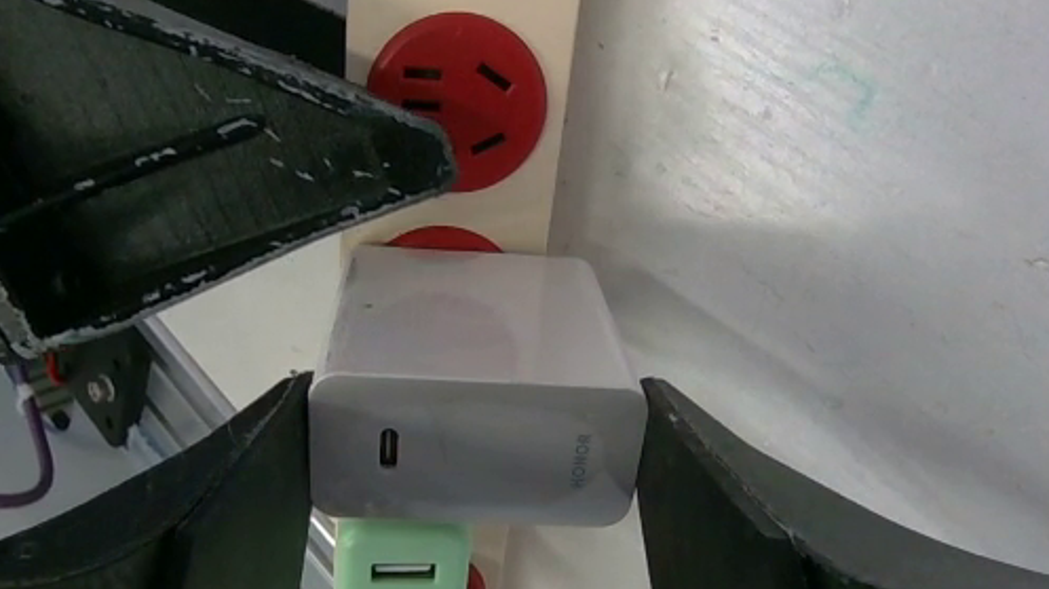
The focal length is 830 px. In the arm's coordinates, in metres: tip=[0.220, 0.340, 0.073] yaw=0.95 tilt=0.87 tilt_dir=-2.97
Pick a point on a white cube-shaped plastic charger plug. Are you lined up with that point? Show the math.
White cube-shaped plastic charger plug: at (475, 395)
Going straight down, the gripper lands at: (477, 398)
Gap right in the image: about 0.011 m
Gap up in the image: about 0.008 m
Image right, in the arm's axes = (cos(yaw), sin(yaw)) = (cos(0.95), sin(0.95)) = (0.582, 0.813)
Image up, in the arm's axes = (-sin(yaw), cos(yaw)) = (-0.813, 0.582)
Move = gap right * image right + gap up * image up = 0.011 * (0.582, 0.813) + 0.008 * (-0.813, 0.582) = (0.000, 0.014) m
New position = tip + move = (0.220, 0.340) + (0.000, 0.014) = (0.220, 0.354) m
Distance to move = sqrt(0.000^2 + 0.014^2) = 0.014 m
Lined up (within 0.02 m)? 0.014 < 0.02, so yes
